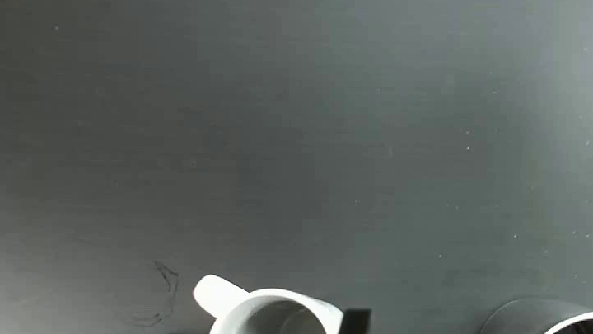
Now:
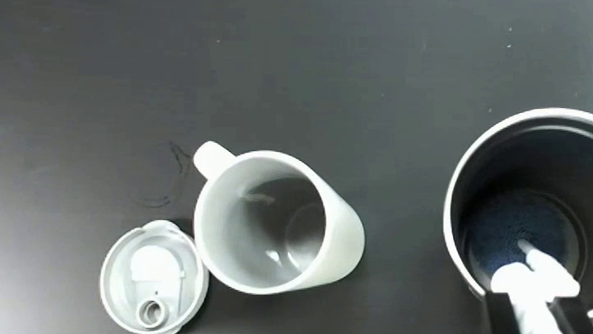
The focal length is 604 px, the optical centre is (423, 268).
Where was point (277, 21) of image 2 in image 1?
[250, 141]
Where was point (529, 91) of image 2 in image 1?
[490, 188]
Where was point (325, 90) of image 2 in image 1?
[302, 201]
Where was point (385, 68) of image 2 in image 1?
[356, 177]
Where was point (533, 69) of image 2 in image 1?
[492, 168]
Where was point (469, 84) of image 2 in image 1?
[436, 186]
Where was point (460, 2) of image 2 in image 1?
[420, 112]
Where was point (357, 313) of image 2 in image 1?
out of view
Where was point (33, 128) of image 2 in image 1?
[15, 260]
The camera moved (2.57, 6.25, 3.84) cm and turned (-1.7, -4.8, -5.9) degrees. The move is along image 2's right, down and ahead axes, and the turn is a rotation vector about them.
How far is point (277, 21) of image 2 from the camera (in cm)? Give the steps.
Same point in image 1: (250, 141)
Lens distortion: small
Without the rotation = (250, 141) rotated by (1.7, 4.8, 5.9) degrees = (317, 110)
Shift in y = 110 - 21 = 89 px
Pixels from centre = 110 - 268 = -158 px
Depth = (focal length * move down - pixels from centre * move ahead) / shift = (604 * 6.25 - (-158) * 3.84) / 89 = (3775 - (-606.72)) / 89 = 4381.72 / 89 = 49.2 cm
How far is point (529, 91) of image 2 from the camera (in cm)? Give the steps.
Same point in image 1: (490, 188)
Lens distortion: small
Without the rotation = (490, 188) rotated by (1.7, 4.8, 5.9) degrees = (551, 179)
Shift in y = 179 - 91 = 88 px
Pixels from centre = 179 - 268 = -89 px
Depth = (focal length * move down - pixels from centre * move ahead) / shift = (604 * 6.25 - (-89) * 3.84) / 88 = (3775 - (-341.76)) / 88 = 4116.76 / 88 = 46.8 cm
